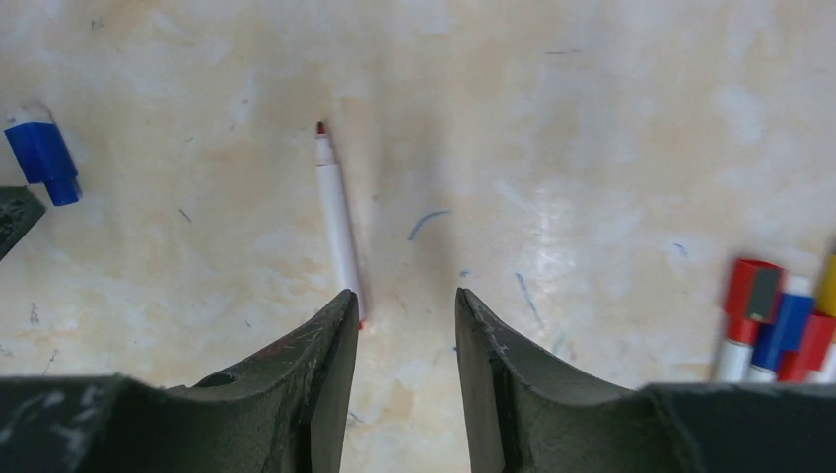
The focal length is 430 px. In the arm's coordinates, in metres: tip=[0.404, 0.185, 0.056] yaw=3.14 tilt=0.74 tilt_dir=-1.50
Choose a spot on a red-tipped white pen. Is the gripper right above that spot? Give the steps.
Red-tipped white pen: pixel (329, 174)
Spot straight below the gripper: (413, 276)
Offset right in the picture ≈ -0.035 m
Offset up in the picture ≈ 0.043 m
Picture right, in the arm's axes = (cos(yaw), sin(yaw)) = (cos(3.14), sin(3.14)) = (-1.000, 0.002)
Picture up, in the arm's axes = (-sin(yaw), cos(yaw)) = (-0.002, -1.000)
Move = offset right × picture right + offset up × picture up = -0.035 × (-1.000, 0.002) + 0.043 × (-0.002, -1.000) = (0.035, -0.043) m
Target = tip + move = (0.404, 0.185) + (0.035, -0.043) = (0.439, 0.142) m
Distance to move = √(0.035² + (-0.043)²) = 0.055 m
Lined up (within 0.02 m)? 0.055 ≥ 0.02, so no
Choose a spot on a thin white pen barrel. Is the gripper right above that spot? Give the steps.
Thin white pen barrel: pixel (735, 352)
Spot straight below the gripper: (413, 276)
Offset right in the picture ≈ 0.137 m
Offset up in the picture ≈ -0.030 m
Picture right, in the arm's axes = (cos(yaw), sin(yaw)) = (cos(3.14), sin(3.14)) = (-1.000, 0.002)
Picture up, in the arm's axes = (-sin(yaw), cos(yaw)) = (-0.002, -1.000)
Move = offset right × picture right + offset up × picture up = 0.137 × (-1.000, 0.002) + (-0.030) × (-0.002, -1.000) = (-0.137, 0.030) m
Target = tip + move = (0.404, 0.185) + (-0.137, 0.030) = (0.267, 0.215) m
Distance to move = √((-0.137)² + 0.030²) = 0.140 m
Lined up (within 0.02 m)? 0.140 ≥ 0.02, so no
